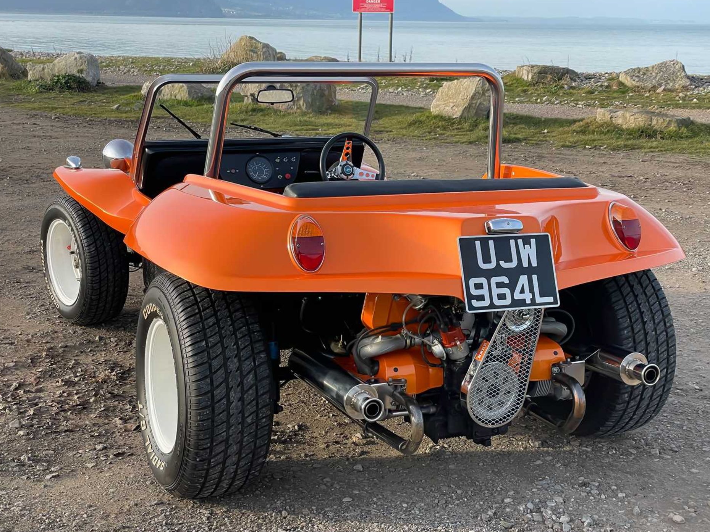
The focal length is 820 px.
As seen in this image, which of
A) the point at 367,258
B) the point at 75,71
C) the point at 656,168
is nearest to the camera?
the point at 367,258

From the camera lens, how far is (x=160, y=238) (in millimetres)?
3135

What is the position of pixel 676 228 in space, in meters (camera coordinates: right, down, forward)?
(3.05, -0.35, 7.83)

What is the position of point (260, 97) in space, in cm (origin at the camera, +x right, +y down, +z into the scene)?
(-59, -105, 513)

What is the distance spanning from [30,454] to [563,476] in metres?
2.25

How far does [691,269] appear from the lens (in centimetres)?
655

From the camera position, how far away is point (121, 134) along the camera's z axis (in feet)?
43.8

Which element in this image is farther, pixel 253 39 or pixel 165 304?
pixel 253 39

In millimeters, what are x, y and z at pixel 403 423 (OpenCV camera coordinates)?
(231, 742, 3887)

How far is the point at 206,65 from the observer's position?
22689 mm

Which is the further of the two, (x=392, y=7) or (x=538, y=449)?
(x=392, y=7)

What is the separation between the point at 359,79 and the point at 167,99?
1341 cm

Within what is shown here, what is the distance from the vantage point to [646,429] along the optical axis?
3.90 m

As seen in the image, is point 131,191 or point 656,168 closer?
point 131,191

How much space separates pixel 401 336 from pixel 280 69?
1138 mm

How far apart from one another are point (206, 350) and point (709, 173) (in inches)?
377

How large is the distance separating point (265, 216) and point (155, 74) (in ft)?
74.9

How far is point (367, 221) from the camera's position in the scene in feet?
9.56

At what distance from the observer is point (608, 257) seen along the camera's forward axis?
10.4 feet

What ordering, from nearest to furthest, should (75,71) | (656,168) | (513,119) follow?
(656,168), (513,119), (75,71)

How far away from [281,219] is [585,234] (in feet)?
3.85

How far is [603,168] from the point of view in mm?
11041

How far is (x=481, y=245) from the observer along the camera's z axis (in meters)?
2.88
